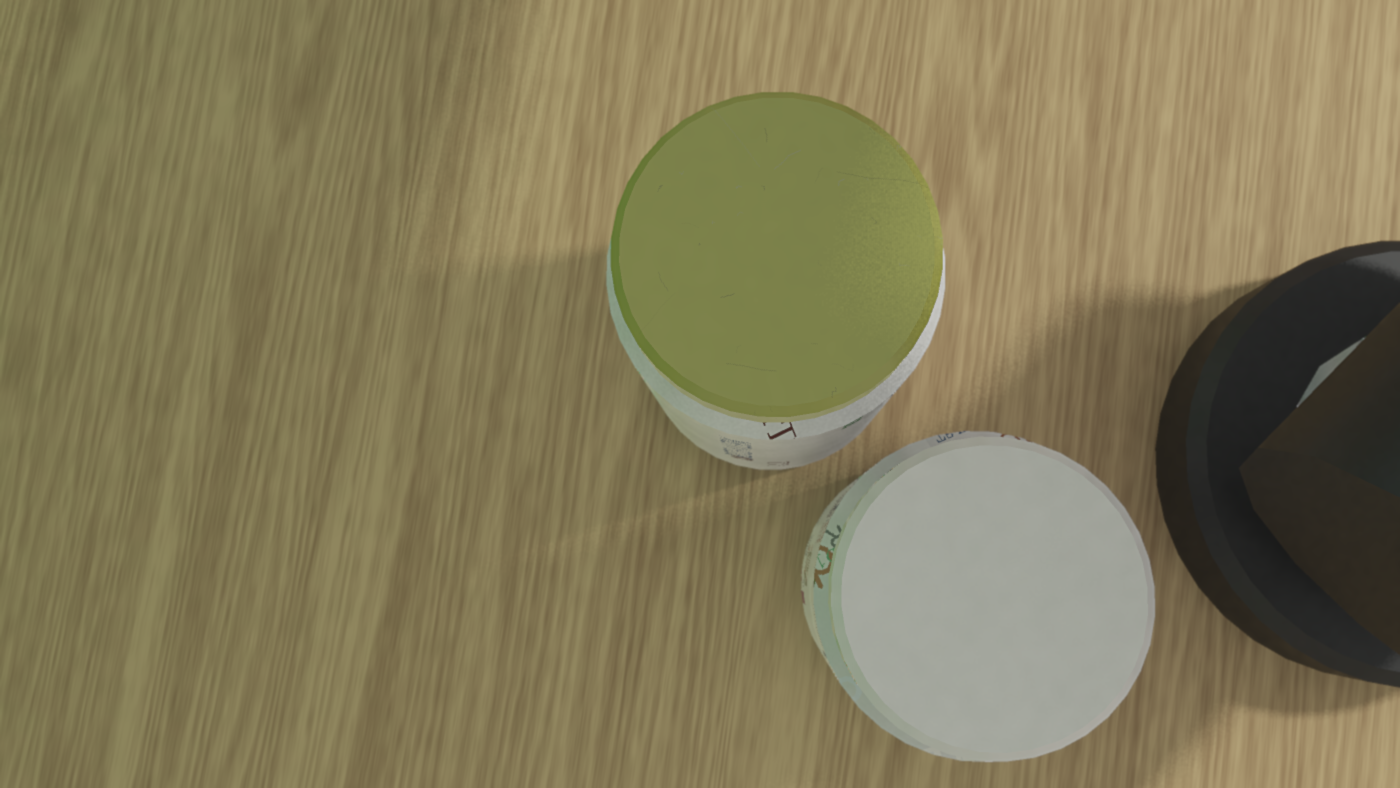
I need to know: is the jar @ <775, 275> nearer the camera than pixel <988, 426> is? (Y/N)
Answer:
Y.
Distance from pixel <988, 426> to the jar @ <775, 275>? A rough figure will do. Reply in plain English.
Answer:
roughly 14 cm
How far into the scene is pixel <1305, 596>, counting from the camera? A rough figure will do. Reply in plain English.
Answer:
It's about 33 cm away.
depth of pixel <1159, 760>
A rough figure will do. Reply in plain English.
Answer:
Looks like 36 cm.
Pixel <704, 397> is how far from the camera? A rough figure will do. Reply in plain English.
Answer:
26 cm, roughly.
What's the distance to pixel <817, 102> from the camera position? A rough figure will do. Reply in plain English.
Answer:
The camera is 26 cm from pixel <817, 102>.
